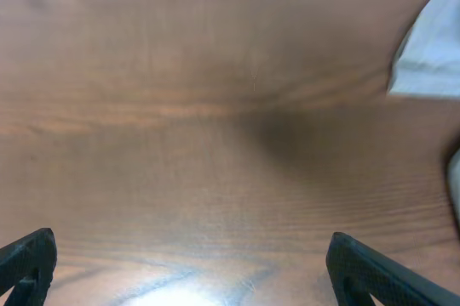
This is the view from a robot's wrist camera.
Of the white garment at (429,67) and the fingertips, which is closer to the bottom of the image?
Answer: the fingertips
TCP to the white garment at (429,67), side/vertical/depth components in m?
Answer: right by 0.259, then up by 0.031, then forward by 0.241
